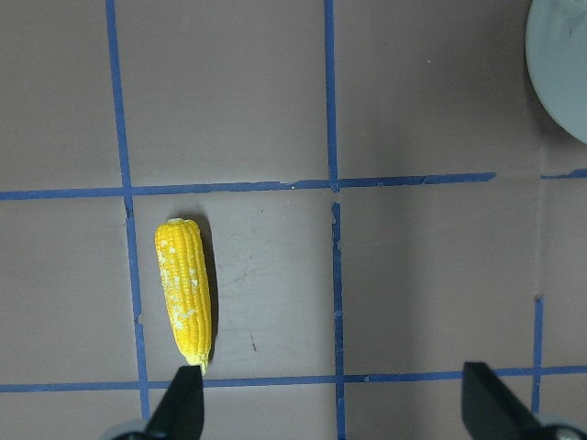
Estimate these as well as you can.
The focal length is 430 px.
What's the z-distance of the spot at pixel (221, 259) from the camera? Roughly is fine. Say it as you would aloud. fifty centimetres
In this image, is the corn seen at (182, 294) over 98 centimetres away from the camera? (yes/no) no
What is the depth value of the spot at pixel (115, 66)? Roughly is fine. Say it as you would aloud. forty-seven centimetres
Tell me how far into the scene the spot at pixel (62, 140) sits, measured from the camera. Roughly is fine. Say it as you would aloud. forty-eight centimetres
Please report the distance between the lens and the spot at pixel (281, 296). Roughly is fine. Say it as you would aloud. fifty-one centimetres
